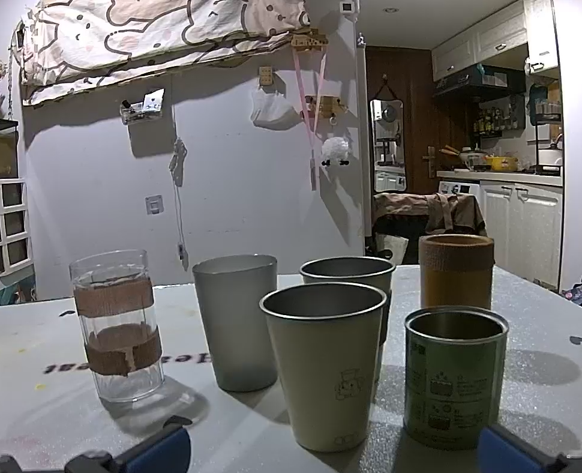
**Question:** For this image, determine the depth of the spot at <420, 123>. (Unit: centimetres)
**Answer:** Roughly 362.1 cm

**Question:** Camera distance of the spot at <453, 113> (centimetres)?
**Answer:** Roughly 359.9 cm

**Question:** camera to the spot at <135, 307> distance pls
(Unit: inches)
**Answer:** Roughly 15.0 in

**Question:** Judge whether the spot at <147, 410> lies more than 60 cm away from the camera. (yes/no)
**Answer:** No

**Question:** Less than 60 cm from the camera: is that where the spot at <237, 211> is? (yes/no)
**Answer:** No

